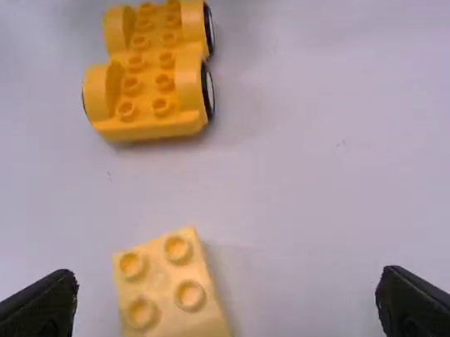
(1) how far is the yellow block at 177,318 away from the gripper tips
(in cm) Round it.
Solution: 2 centimetres.
